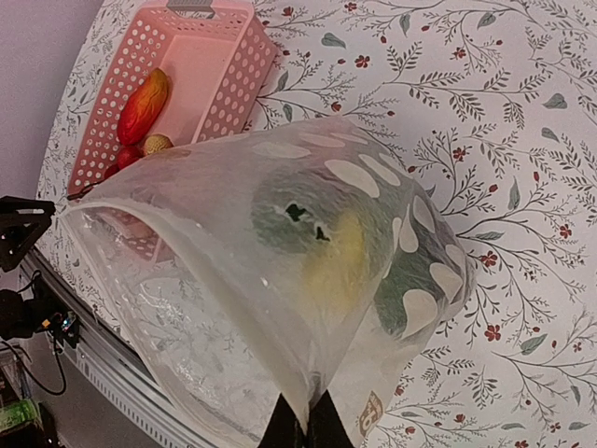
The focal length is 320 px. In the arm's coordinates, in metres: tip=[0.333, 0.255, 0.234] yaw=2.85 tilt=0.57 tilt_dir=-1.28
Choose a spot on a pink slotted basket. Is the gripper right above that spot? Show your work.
Pink slotted basket: at (216, 58)
Spot straight below the gripper: (378, 280)
Error right in the image ≈ -0.188 m
Error up in the image ≈ 0.279 m
Image right, in the arm's axes = (cos(yaw), sin(yaw)) = (cos(2.85), sin(2.85)) = (-0.958, 0.287)
Image up, in the arm's axes = (-sin(yaw), cos(yaw)) = (-0.287, -0.958)
Move = error right × image right + error up × image up = -0.188 × (-0.958, 0.287) + 0.279 × (-0.287, -0.958) = (0.100, -0.321) m
Goal = tip + move = (0.333, 0.255) + (0.100, -0.321) = (0.433, -0.066) m
Distance to move = √(0.100² + (-0.321)²) = 0.336 m
Lined up (within 0.02 m)? 0.336 ≥ 0.02, so no
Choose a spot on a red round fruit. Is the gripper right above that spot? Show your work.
Red round fruit: at (129, 154)
Spot straight below the gripper: (378, 280)
Error right in the image ≈ -0.304 m
Error up in the image ≈ 0.156 m
Image right, in the arm's axes = (cos(yaw), sin(yaw)) = (cos(2.85), sin(2.85)) = (-0.958, 0.287)
Image up, in the arm's axes = (-sin(yaw), cos(yaw)) = (-0.287, -0.958)
Move = error right × image right + error up × image up = -0.304 × (-0.958, 0.287) + 0.156 × (-0.287, -0.958) = (0.246, -0.237) m
Goal = tip + move = (0.333, 0.255) + (0.246, -0.237) = (0.579, 0.018) m
Distance to move = √(0.246² + (-0.237)²) = 0.342 m
Lined up (within 0.02 m)? 0.342 ≥ 0.02, so no
